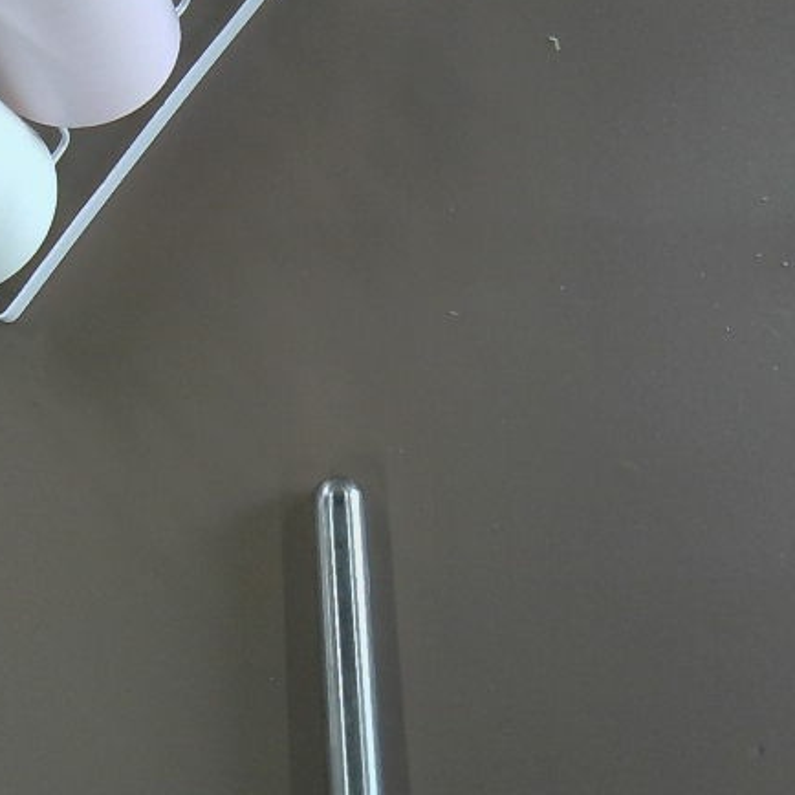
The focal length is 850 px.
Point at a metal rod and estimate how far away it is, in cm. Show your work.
Pixel: (343, 561)
Opposite edges: (322, 638), (370, 635)
Size in the image = sqrt((370 - 322)^2 + (638 - 635)^2) = 48 px
True size ≈ 2.0 cm
Distance = focal length * true size / size in the image = 850 * 2.0 / 48 = 35.4 cm
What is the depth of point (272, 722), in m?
0.37
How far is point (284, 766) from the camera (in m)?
0.37
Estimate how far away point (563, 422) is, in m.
0.39
